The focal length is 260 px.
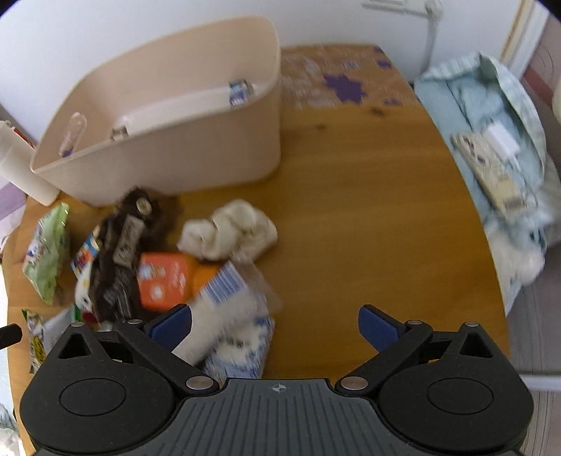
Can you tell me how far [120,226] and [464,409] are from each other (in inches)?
9.31

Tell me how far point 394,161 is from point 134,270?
0.281m

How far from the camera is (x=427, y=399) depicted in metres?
0.047

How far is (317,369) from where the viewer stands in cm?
20.2

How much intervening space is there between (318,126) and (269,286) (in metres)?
0.193

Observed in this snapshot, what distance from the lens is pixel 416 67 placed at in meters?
0.365

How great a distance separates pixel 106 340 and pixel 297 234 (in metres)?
0.190

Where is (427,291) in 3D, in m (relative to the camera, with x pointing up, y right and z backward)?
(-0.036, 0.139, -0.215)

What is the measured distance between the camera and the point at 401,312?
0.692 feet

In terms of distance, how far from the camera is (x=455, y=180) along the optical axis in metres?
0.250

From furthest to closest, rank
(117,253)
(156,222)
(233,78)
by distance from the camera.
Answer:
(233,78)
(156,222)
(117,253)

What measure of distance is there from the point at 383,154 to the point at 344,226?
4.09 inches

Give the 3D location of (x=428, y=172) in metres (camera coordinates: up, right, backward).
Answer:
(0.090, 0.171, -0.255)

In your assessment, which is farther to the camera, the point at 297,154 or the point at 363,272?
the point at 297,154

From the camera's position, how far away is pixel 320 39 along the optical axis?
0.344m

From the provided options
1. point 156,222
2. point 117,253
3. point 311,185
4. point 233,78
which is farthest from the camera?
point 233,78

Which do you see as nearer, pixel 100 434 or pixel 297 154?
pixel 100 434

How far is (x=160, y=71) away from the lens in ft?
0.961

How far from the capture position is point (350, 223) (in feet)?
0.793

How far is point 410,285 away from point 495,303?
0.364ft

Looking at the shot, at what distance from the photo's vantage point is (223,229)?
21.3cm

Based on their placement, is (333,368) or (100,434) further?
(333,368)

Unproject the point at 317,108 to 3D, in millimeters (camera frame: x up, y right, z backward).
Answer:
(179, 51, -295)
